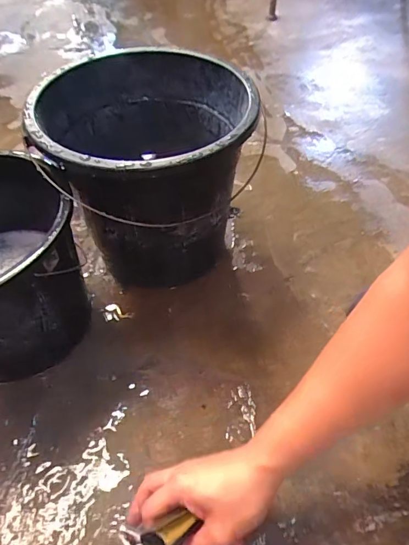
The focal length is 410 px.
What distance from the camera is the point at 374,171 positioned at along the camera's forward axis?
0.90 meters

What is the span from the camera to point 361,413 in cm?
36.1

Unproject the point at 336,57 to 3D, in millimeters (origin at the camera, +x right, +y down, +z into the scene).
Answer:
(405, -662, 1274)

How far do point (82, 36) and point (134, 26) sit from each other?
0.723 feet

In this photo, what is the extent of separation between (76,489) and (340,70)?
1252mm

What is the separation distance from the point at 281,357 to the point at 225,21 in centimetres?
139.5

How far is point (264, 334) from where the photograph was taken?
63.2 centimetres

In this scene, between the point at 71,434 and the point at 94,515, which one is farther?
the point at 71,434

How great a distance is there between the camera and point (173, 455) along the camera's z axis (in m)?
0.52

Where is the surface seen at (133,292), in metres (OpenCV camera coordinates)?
(-0.116, 0.033, 0.682)

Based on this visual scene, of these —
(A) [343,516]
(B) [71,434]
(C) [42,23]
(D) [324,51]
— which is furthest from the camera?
(C) [42,23]

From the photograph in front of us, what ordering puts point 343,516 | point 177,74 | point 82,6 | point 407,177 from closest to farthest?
1. point 343,516
2. point 177,74
3. point 407,177
4. point 82,6

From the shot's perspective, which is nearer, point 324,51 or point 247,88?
point 247,88

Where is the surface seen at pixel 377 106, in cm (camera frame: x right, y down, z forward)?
(45.0, -43.3, 107.8)

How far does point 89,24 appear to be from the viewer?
57.88 inches

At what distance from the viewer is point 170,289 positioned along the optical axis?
68.2cm

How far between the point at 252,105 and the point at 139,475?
47.8 centimetres

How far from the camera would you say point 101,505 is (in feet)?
1.58

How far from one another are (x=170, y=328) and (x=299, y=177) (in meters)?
0.46

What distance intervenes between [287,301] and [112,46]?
1185mm

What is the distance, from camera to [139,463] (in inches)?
20.17

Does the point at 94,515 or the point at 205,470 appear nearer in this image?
the point at 205,470

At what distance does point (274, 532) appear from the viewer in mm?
466
